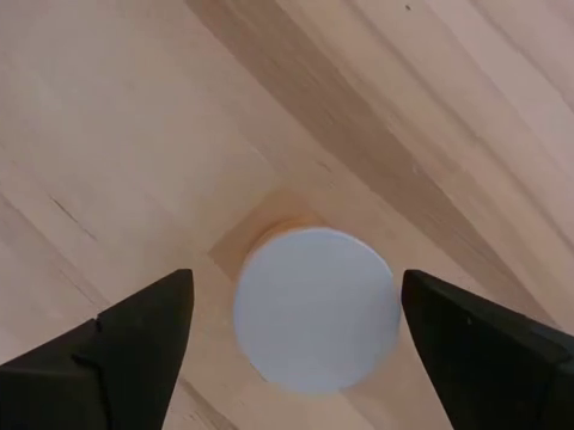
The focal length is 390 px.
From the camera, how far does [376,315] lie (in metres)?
0.10

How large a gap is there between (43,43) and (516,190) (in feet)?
0.69

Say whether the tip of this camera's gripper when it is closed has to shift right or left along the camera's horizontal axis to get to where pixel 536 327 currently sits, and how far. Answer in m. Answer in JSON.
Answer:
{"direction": "right", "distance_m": 0.041}

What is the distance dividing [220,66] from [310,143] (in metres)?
0.05

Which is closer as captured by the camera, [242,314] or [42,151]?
[242,314]

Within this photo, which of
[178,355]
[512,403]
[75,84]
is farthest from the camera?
[75,84]

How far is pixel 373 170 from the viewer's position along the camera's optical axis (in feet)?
0.55

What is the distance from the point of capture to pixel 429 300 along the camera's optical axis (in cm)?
9.4

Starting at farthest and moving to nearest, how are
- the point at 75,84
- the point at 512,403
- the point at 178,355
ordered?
the point at 75,84 > the point at 178,355 > the point at 512,403

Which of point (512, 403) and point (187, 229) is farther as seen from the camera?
point (187, 229)

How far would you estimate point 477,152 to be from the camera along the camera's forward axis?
0.17m

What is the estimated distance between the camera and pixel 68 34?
0.507ft

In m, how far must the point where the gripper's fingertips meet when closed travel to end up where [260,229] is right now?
0.06

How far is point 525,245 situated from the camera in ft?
0.58

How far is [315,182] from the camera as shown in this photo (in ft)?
0.55

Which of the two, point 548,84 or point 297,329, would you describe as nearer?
point 297,329

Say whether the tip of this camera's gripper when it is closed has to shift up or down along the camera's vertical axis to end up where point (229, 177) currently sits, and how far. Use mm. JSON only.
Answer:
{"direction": "up", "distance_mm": 35}

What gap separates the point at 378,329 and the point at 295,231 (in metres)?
0.03

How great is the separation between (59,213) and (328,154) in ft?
0.39

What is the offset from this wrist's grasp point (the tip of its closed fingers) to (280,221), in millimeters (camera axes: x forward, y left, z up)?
(57, 8, 16)

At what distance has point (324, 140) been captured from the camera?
0.17 metres

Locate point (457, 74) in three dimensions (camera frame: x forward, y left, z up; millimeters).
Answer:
(168, -72, 60)

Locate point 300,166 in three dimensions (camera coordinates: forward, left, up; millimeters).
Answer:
(166, -6, 21)

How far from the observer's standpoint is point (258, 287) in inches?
3.99

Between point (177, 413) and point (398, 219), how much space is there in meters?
0.13

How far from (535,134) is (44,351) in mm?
193

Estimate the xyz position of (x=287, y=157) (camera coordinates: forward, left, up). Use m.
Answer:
(0.165, 0.000, 0.025)
